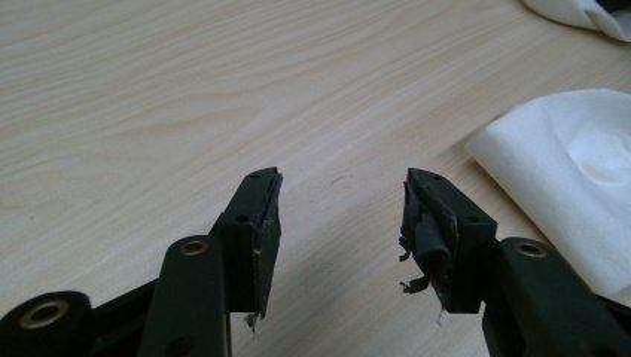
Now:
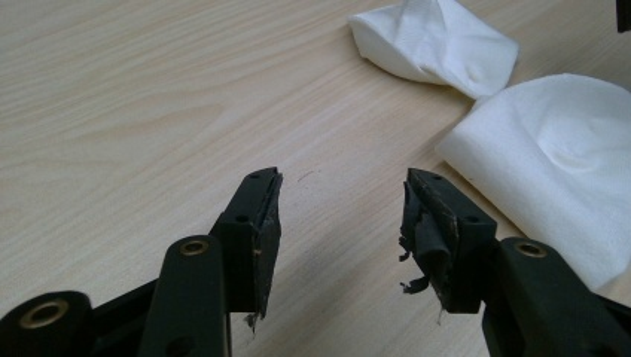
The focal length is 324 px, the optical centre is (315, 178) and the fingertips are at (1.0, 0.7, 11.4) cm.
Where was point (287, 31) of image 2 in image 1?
[321, 38]
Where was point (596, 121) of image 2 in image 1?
[629, 138]
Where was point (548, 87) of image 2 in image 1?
[585, 99]
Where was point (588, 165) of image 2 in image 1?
[618, 180]
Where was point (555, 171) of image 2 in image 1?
[583, 179]
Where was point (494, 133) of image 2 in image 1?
[525, 134]
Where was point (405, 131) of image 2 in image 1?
[434, 137]
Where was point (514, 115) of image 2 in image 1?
[547, 121]
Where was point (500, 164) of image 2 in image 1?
[528, 164]
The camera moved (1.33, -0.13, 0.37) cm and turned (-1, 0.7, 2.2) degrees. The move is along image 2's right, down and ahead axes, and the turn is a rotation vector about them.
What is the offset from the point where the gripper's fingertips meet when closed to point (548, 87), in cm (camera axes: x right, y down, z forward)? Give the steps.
Match in image 1: (585, 99)
Lens distortion: small, but there's too little parallax to triangulate reliably
Depth by eye ~ 15.6 cm
Right of the camera = (x - centre x) * depth / focal length = (548 - 315) * 15.6 / 324 = 11.2 cm
Down from the camera = (y - centre y) * depth / focal length = (87 - 178) * 15.6 / 324 = -4.4 cm
Offset = (right, down, depth) - fingertips = (11.2, -4.4, 15.6) - (1.0, 0.7, 11.4) = (10.2, -5.1, 4.2) cm
Between the fingers? no
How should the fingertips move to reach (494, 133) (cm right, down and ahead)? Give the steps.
Match in image 1: (525, 134)
Lens distortion: small
Without the rotation = (525, 134) rotated by (1, -0.7, -2.2) degrees = (518, 121)
Parallax in x = 518 - 494 = 24 px
Pixels from centre = 518 - 315 = 203 px
Depth = (focal length * move right - pixels from centre * move ahead) / parallax = (324 * 1.33 - 203 * 0.37) / 24 = (430.92 - 75.11) / 24 = 355.81 / 24 = 14.8 cm
Right of the camera = (x - centre x) * depth / focal length = (494 - 315) * 14.8 / 324 = 8.2 cm
Down from the camera = (y - centre y) * depth / focal length = (133 - 178) * 14.8 / 324 = -2.1 cm
Offset = (right, down, depth) - fingertips = (8.2, -2.1, 14.8) - (1.0, 0.7, 11.4) = (7.2, -2.8, 3.4) cm
Between the fingers? no
